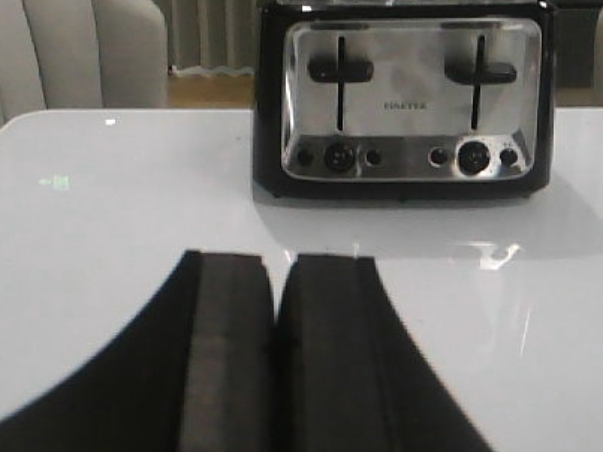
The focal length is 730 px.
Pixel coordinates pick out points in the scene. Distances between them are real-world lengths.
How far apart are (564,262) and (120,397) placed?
1.742ft

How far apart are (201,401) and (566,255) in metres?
0.535

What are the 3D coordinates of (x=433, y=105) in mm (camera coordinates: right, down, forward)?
(112, -102, 621)

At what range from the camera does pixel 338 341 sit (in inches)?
3.70

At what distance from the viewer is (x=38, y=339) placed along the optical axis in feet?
1.534

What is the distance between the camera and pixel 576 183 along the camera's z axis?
0.704m

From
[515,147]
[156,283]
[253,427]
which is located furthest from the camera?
[515,147]

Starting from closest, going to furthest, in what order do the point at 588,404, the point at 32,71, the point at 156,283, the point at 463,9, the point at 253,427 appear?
1. the point at 253,427
2. the point at 588,404
3. the point at 156,283
4. the point at 463,9
5. the point at 32,71

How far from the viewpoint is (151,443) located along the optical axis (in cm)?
7.1

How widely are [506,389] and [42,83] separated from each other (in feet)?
4.225

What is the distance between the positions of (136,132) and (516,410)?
0.560 m

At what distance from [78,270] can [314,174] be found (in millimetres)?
212

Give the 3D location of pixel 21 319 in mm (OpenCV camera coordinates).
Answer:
(-183, 61, 488)

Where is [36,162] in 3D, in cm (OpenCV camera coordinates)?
(-27.4, -6.6, 75.1)

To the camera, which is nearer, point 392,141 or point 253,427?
point 253,427

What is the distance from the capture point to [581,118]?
885 millimetres

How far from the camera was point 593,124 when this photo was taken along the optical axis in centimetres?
86.7

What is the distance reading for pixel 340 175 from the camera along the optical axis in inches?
24.97

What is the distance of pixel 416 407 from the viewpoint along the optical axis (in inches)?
3.29

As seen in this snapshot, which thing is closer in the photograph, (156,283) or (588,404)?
(588,404)

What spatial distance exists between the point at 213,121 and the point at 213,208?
24.9 centimetres

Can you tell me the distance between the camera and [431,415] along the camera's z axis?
8.2 cm
